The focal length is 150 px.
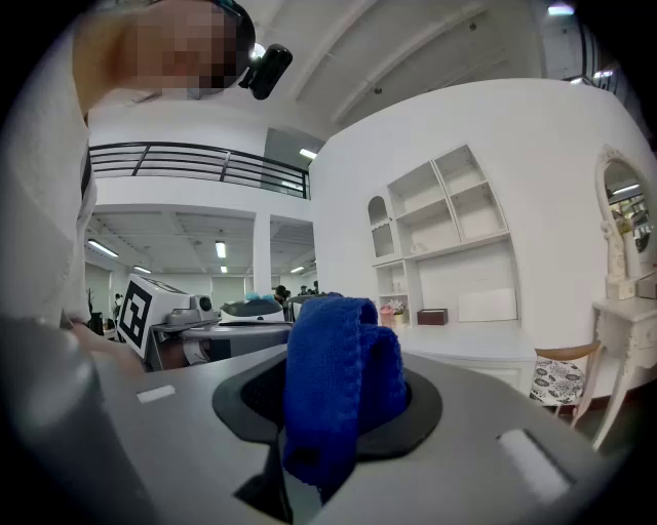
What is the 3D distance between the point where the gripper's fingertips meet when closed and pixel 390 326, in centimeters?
114.5

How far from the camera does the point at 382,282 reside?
131.1 centimetres

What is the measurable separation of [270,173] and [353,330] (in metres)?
3.306

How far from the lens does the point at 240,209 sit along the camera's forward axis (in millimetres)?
2011

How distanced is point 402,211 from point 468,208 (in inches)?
20.86

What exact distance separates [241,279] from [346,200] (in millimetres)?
3907

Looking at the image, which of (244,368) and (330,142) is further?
(330,142)

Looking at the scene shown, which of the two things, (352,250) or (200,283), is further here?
(200,283)

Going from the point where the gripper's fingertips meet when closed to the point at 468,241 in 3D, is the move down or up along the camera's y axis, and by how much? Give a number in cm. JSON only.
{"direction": "up", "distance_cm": 20.3}

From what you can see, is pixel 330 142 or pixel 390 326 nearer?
pixel 390 326

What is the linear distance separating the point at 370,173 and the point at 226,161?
2.414 metres

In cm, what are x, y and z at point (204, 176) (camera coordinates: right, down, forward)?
(-201.6, -146.5, 190.7)

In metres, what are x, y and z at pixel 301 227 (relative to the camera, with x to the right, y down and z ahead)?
(-0.533, -0.762, 2.883)

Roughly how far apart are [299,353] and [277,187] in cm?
317.4

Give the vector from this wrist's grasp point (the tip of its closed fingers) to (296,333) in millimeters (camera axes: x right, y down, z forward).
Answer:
(-9, -21, -35)

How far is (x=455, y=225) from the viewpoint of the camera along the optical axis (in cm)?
78.8

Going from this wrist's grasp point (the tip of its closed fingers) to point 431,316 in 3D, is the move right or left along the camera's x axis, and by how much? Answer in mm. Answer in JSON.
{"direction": "right", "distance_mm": 752}

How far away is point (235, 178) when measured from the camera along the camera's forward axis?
2207mm

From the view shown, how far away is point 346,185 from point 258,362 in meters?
2.238

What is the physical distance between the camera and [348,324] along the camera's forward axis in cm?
6.6

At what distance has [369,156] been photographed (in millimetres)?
1627

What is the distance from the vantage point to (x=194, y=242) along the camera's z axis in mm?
2975

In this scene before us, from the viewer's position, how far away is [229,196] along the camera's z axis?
1936mm

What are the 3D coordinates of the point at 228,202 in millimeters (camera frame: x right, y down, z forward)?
(-1454, -933, 1918)

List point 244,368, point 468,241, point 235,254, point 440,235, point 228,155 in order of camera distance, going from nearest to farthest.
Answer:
1. point 244,368
2. point 468,241
3. point 440,235
4. point 228,155
5. point 235,254

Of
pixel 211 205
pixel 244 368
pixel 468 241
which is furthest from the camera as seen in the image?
pixel 211 205

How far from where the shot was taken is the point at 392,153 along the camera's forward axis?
1.360 metres
